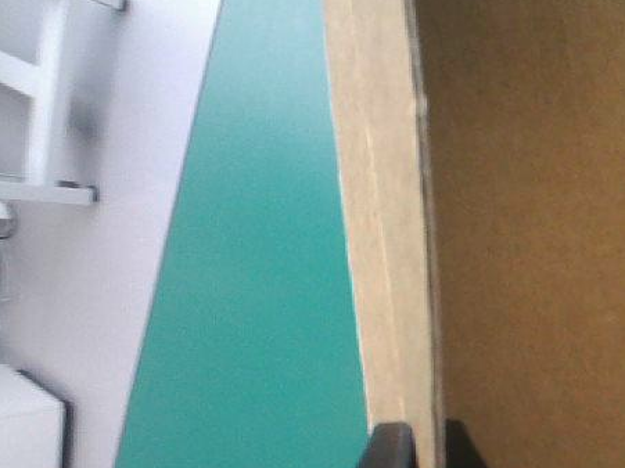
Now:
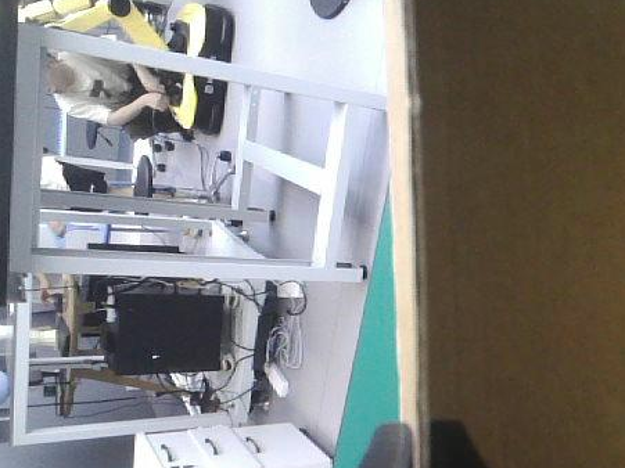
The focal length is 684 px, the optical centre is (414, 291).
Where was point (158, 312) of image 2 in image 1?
out of view
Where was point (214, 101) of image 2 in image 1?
out of view
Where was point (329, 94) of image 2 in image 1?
out of view
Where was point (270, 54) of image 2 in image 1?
out of view
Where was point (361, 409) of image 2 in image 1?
[170, 356]
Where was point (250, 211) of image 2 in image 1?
out of view
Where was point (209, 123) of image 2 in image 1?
out of view
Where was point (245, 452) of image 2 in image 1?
out of view
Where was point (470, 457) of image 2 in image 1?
on the gripper
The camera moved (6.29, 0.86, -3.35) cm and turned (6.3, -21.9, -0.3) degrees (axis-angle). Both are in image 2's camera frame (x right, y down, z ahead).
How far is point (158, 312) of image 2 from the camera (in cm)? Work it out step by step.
In image 1: out of view, so can't triangulate
Depth: about 304.5 cm
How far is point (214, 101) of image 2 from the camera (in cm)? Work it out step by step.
In image 1: out of view, so can't triangulate
Depth: about 412.5 cm
